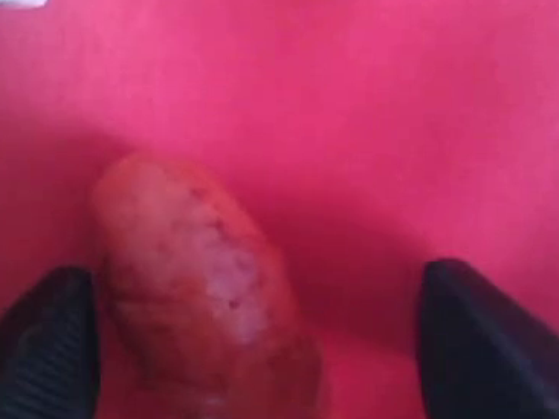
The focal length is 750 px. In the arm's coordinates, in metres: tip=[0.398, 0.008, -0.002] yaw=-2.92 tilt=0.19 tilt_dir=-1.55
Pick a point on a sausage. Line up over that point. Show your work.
Sausage: pixel (205, 309)
Where the gripper would land: (257, 320)
Offset right in the image ≈ -0.008 m
Offset up in the image ≈ 0.007 m
Image right, in the arm's axes = (cos(yaw), sin(yaw)) = (cos(-2.92), sin(-2.92)) = (-0.976, -0.220)
Image up, in the arm's axes = (-sin(yaw), cos(yaw)) = (0.220, -0.976)
Move = offset right × image right + offset up × image up = -0.008 × (-0.976, -0.220) + 0.007 × (0.220, -0.976) = (0.009, -0.005) m
Target = tip + move = (0.398, 0.008) + (0.009, -0.005) = (0.407, 0.003) m
Distance to move = √(0.009² + (-0.005)²) = 0.010 m
Lined up before moving (within 0.02 m)? 0.010 < 0.02, so yes
